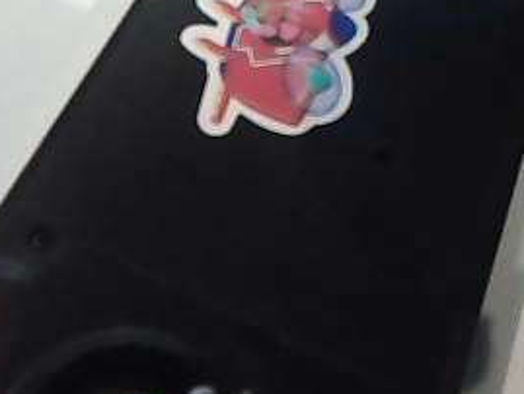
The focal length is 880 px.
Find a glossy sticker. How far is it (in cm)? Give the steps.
Position in the image: (283, 32)
Endpoints: (184, 43), (363, 39)
Size in pixels = √((363 − 184)² + (43 − 39)²) = 179 px
Actual size ≈ 3.6 cm
Depth = focal length × actual size ÷ size in pixels = 880 × 3.6 ÷ 179 = 17.7 cm
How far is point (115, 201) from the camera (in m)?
0.144
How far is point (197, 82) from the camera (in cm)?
15.9
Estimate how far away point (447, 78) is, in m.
0.176
